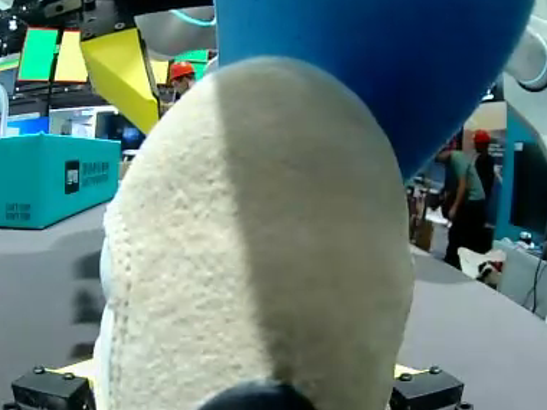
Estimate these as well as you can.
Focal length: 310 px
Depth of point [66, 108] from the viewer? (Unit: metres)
The camera is separated from point [66, 108] by 4.147 m.
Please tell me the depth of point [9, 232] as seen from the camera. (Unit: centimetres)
The camera is separated from point [9, 232] by 31.3 cm.
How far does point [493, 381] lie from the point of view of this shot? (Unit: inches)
Measured from the camera, point [493, 381] is 5.3 in away.
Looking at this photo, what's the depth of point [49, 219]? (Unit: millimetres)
The z-distance from the camera to point [49, 219] is 364 mm.
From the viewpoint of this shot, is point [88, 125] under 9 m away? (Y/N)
Y.
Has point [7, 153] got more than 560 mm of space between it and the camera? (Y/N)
N.
